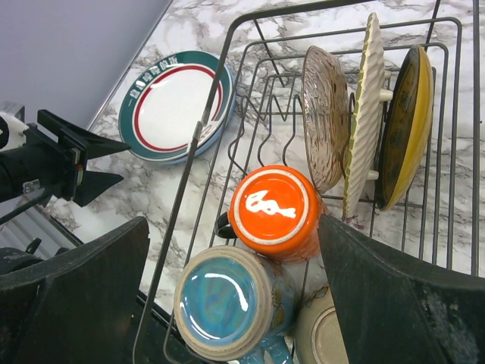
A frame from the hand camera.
Is the straight-line distance between the gripper's fingertips and the bowl located at <326, 337> at most 10cm? Write 1 for yes and 0 for no. Answer: 0
Relative to where the rack located at <200, 130> is, is the blue mug located at <227, 299> closer to the lens or farther from it? Answer: closer
To reach the orange mug located at <276, 208>, which way would the rack located at <200, 130> need to slide across the image, right or left? Answer: right
